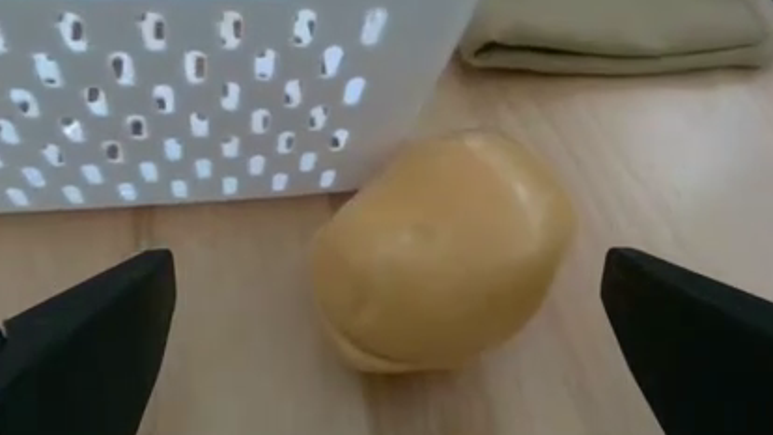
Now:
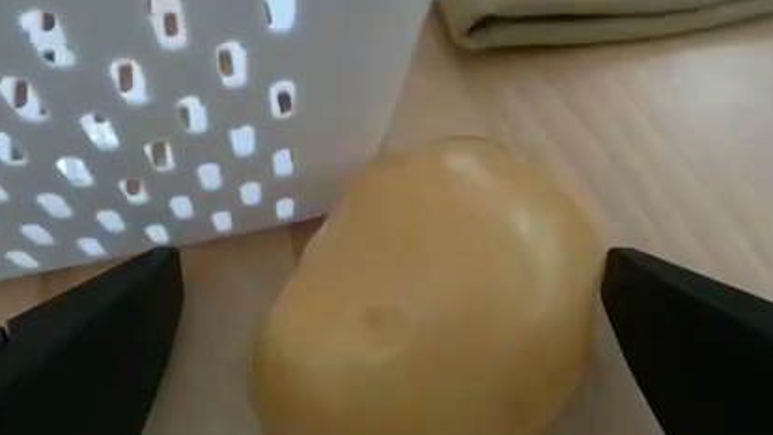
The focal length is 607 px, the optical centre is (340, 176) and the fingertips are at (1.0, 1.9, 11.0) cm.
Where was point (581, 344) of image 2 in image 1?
[546, 280]
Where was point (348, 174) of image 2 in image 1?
[378, 155]
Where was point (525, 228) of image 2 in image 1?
[523, 197]
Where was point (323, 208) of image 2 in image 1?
[354, 183]
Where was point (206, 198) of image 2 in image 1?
[275, 161]
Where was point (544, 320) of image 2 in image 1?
[530, 257]
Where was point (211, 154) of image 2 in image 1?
[292, 126]
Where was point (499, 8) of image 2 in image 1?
[500, 36]
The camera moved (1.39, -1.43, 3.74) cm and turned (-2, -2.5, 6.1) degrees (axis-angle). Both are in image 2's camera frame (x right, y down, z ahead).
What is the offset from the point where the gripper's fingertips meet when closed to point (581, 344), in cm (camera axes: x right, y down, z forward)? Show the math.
Same point in image 1: (546, 280)
Lens distortion: small
With the camera's turn undone = (546, 280) rotated by (2, 2.5, -6.1) degrees = (584, 236)
Disparity in y = 236 - 344 = -108 px
Pixels from centre = 236 - 176 = 60 px
Depth = (focal length * move down - pixels from centre * move ahead) / disparity = (607 * (-1.43) - 60 * 3.74) / (-108) = (-868.01 - 224.4) / (-108) = -1092.41 / (-108) = 10.1 cm
Right of the camera = (x - centre x) * depth / focal length = (581 - 340) * 10.1 / 607 = 4.0 cm
Down from the camera = (y - centre y) * depth / focal length = (344 - 176) * 10.1 / 607 = 2.8 cm
From the fingertips = (right, down, depth) - fingertips = (4.0, 2.8, 10.1) - (1.0, 1.9, 11.0) = (3.0, 0.9, -0.9) cm
Would the fingertips close on that exact spot? maybe
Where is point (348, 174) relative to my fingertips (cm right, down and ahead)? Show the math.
Same point in image 1: (378, 155)
Lens distortion: small
With the camera's turn undone = (378, 155) rotated by (2, 2.5, -6.1) degrees = (401, 128)
Disparity in x = 401 - 348 = 53 px
Pixels from centre = 401 - 340 = 61 px
Depth = (focal length * move right - pixels from centre * move ahead) / disparity = (607 * 1.39 - 61 * 3.74) / 53 = (843.73 - 228.14) / 53 = 615.59 / 53 = 11.6 cm
Right of the camera = (x - centre x) * depth / focal length = (348 - 340) * 11.6 / 607 = 0.2 cm
Down from the camera = (y - centre y) * depth / focal length = (174 - 176) * 11.6 / 607 = 0.0 cm
From the fingertips = (right, down, depth) - fingertips = (0.2, 0.0, 11.6) - (1.0, 1.9, 11.0) = (-0.8, -1.9, 0.6) cm
Would the fingertips close on that exact spot? maybe
